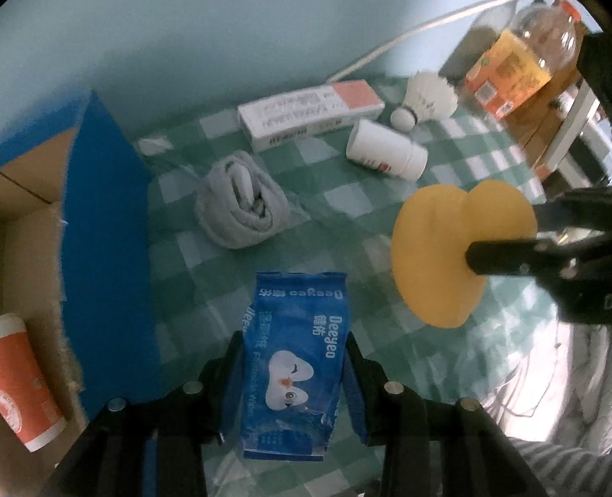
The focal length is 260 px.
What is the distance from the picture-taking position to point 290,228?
20.2 centimetres

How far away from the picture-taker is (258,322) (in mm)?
104

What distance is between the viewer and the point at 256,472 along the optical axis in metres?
0.153

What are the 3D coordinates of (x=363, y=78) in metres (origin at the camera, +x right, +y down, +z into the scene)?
(0.069, -0.199, 0.254)

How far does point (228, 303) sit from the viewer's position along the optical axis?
18.3 cm

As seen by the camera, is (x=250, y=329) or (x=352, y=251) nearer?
(x=250, y=329)

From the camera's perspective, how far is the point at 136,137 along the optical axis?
0.193 metres

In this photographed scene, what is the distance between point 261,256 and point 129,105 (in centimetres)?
17.3

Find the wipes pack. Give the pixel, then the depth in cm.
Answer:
(293, 362), 10.0 cm

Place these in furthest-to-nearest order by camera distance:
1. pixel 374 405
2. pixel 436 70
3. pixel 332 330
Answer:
pixel 436 70
pixel 332 330
pixel 374 405

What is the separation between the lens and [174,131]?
207 mm

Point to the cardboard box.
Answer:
(7, 247)

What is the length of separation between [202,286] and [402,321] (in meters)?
0.160

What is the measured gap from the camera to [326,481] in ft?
0.517

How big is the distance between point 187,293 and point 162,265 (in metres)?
0.031

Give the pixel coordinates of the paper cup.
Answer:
[15, 383]

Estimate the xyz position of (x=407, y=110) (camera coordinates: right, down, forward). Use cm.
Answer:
(10.4, -14.1, 22.6)

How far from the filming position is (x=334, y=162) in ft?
0.722

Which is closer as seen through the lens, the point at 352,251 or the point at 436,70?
the point at 352,251

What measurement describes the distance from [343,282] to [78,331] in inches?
5.03
